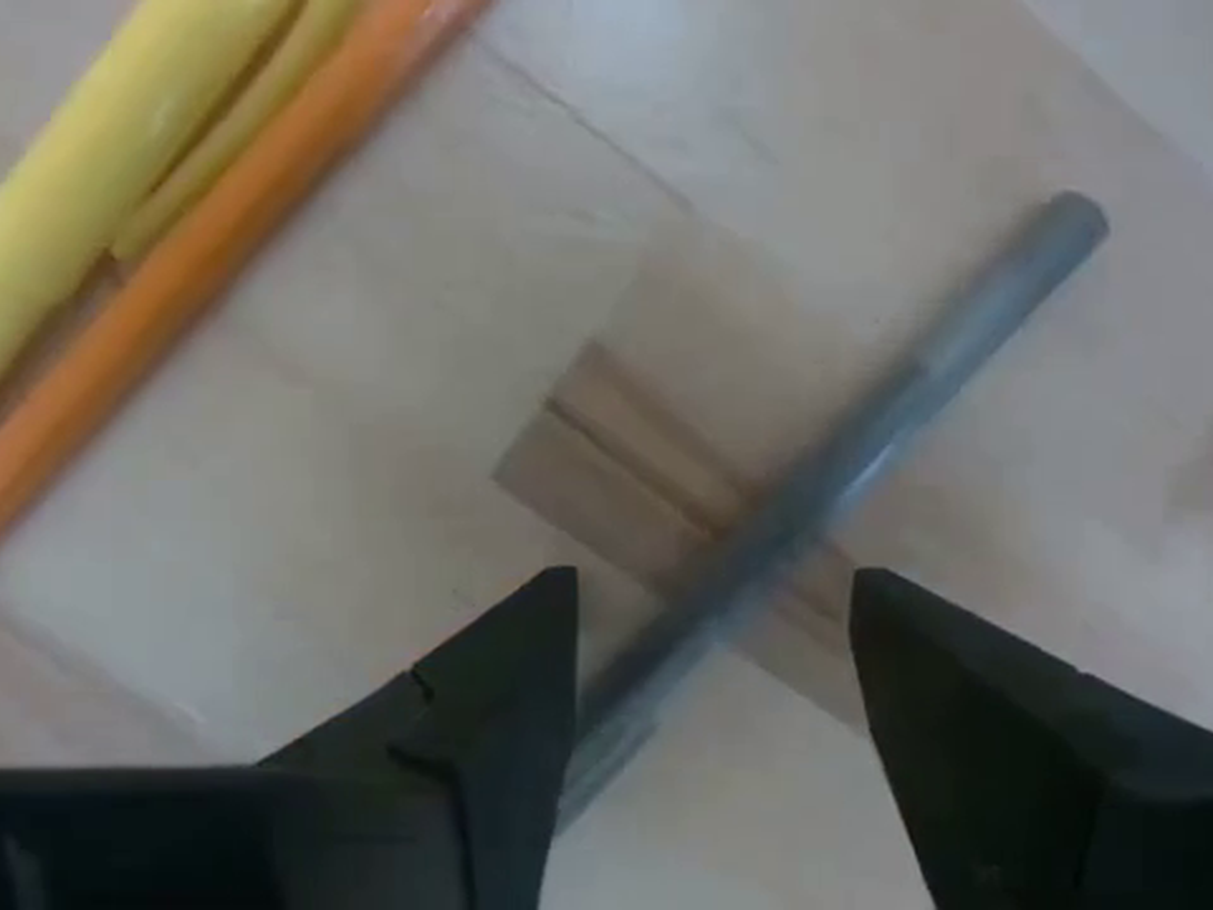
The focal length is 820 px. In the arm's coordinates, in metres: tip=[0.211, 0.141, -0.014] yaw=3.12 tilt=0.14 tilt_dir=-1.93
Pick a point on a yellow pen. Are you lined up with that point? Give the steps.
Yellow pen: at (56, 175)
Where the gripper would land: (714, 594)
Error right in the image: about -0.079 m
Error up in the image: about 0.053 m
Image right, in the arm's axes = (cos(yaw), sin(yaw)) = (cos(3.12), sin(3.12)) = (-1.000, 0.022)
Image up, in the arm's axes = (-sin(yaw), cos(yaw)) = (-0.022, -1.000)
Move = error right * image right + error up * image up = -0.079 * (-1.000, 0.022) + 0.053 * (-0.022, -1.000) = (0.078, -0.055) m
Target = tip + move = (0.211, 0.141) + (0.078, -0.055) = (0.289, 0.086) m
Distance to move = sqrt(0.078^2 + (-0.055)^2) = 0.095 m
Lined up (within 0.02 m)? 0.095 >= 0.02, so no
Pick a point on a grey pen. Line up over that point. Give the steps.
Grey pen: at (865, 456)
Where the gripper would land: (714, 594)
Error right in the image: about 0.020 m
Error up in the image: about 0.019 m
Image right, in the arm's axes = (cos(yaw), sin(yaw)) = (cos(3.12), sin(3.12)) = (-1.000, 0.022)
Image up, in the arm's axes = (-sin(yaw), cos(yaw)) = (-0.022, -1.000)
Move = error right * image right + error up * image up = 0.020 * (-1.000, 0.022) + 0.019 * (-0.022, -1.000) = (-0.020, -0.019) m
Target = tip + move = (0.211, 0.141) + (-0.020, -0.019) = (0.191, 0.122) m
Distance to move = sqrt((-0.020)^2 + (-0.019)^2) = 0.028 m
Lined up already (within 0.02 m)? 0.028 >= 0.02, so no
